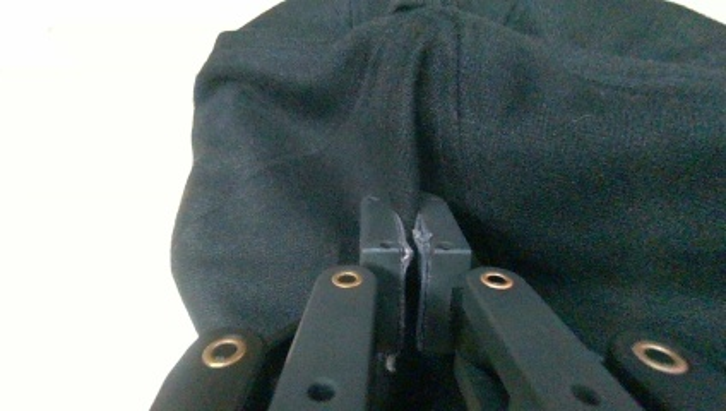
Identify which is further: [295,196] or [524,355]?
[295,196]

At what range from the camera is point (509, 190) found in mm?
111

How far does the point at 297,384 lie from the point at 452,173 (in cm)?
8.6

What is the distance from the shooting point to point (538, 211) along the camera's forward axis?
4.32 inches

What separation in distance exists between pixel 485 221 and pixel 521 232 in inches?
0.43

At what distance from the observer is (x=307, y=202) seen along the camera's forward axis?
0.143 meters

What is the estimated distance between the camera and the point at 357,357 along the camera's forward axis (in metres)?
0.055

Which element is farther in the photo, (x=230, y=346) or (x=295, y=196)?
(x=295, y=196)

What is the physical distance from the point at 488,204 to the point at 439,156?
2.2 centimetres

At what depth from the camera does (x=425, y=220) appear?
9.4cm

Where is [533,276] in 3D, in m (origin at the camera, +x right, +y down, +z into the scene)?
(0.056, 0.024, 0.122)

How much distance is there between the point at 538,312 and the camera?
0.208 feet

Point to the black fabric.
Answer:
(411, 172)

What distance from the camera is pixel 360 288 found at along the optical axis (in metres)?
0.070

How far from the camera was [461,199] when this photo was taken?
120mm

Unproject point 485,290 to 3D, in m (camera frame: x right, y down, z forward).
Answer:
(0.023, 0.016, 0.070)

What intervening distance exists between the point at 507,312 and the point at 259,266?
0.301 feet
